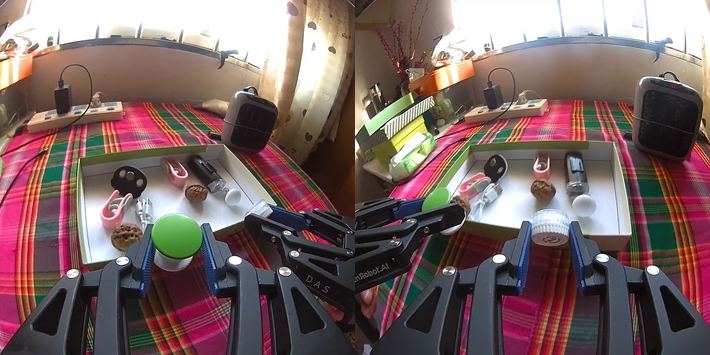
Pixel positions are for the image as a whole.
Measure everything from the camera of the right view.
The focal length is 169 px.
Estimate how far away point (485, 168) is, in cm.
24.9
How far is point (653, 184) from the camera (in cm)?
20.7
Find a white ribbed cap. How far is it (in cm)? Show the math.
Position in the image: (550, 230)
Edge pixels: (531, 227), (569, 227)
Apparent size = 569 - 531 = 38 px
Actual size: about 2.5 cm
Distance from the camera = focal length * actual size / apparent size = 169 * 2.5 / 38 = 11.1 cm
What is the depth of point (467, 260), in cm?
16.0
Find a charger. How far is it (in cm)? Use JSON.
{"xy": [493, 96], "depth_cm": 41.5}
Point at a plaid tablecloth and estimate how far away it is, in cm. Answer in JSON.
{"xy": [686, 219], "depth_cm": 15.7}
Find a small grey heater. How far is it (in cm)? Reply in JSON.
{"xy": [667, 117], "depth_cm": 19.3}
